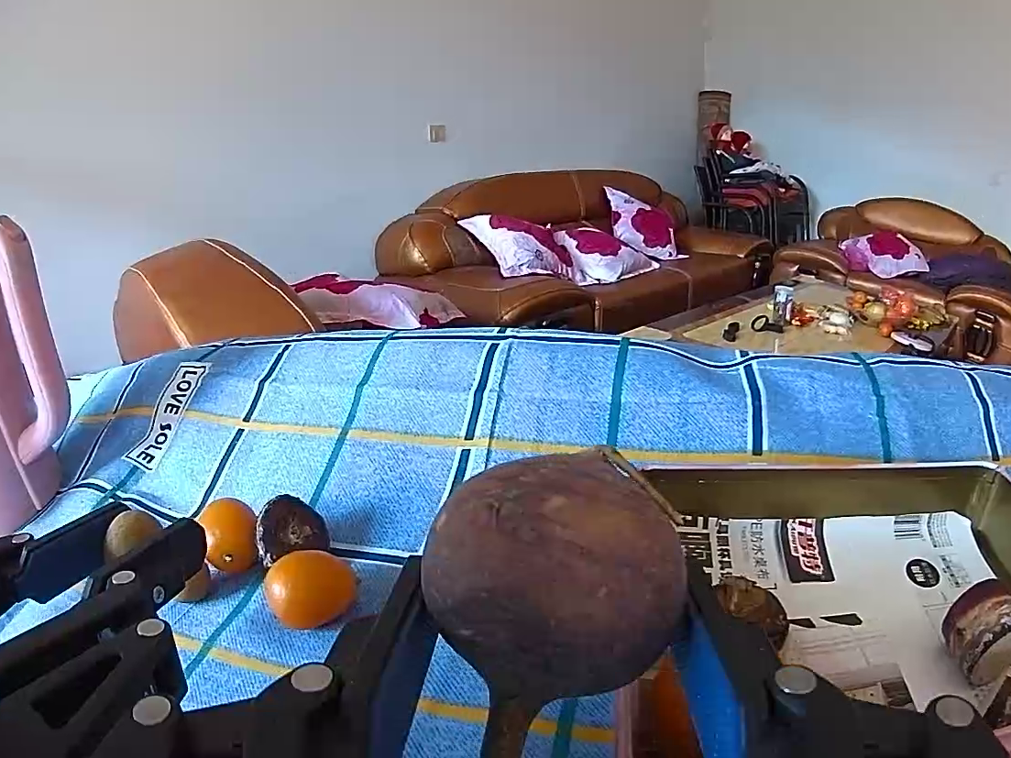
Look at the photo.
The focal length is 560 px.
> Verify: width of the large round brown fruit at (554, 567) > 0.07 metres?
No.
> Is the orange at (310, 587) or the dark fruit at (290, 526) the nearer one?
orange
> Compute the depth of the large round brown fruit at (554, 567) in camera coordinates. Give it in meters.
0.087
